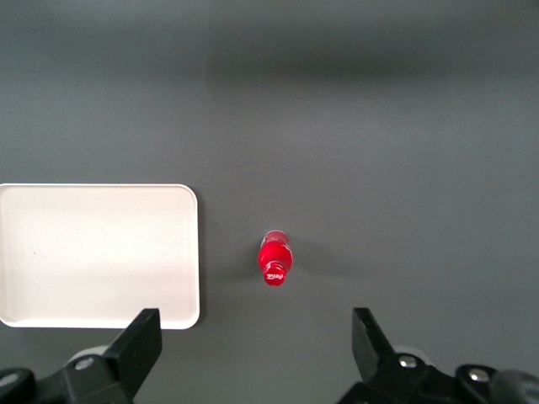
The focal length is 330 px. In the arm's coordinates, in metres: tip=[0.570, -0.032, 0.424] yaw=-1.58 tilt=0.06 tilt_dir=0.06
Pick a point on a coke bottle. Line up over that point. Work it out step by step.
Coke bottle: at (276, 257)
Where the gripper would land: (270, 215)
Error right in the picture ≈ 0.010 m
Error up in the picture ≈ -0.041 m
Picture right, in the arm's axes = (cos(yaw), sin(yaw)) = (cos(-1.58), sin(-1.58)) = (-0.009, -1.000)
Picture up, in the arm's axes = (-sin(yaw), cos(yaw)) = (1.000, -0.009)
Move = error right · picture right + error up · picture up = 0.010 · (-0.009, -1.000) + (-0.041) · (1.000, -0.009) = (-0.041, -0.010) m
New position = tip + move = (0.570, -0.032) + (-0.041, -0.010) = (0.529, -0.042) m
Length of the move = √((-0.041)² + (-0.010)²) = 0.042 m
Already lined up (within 0.02 m)? 0.042 ≥ 0.02, so no
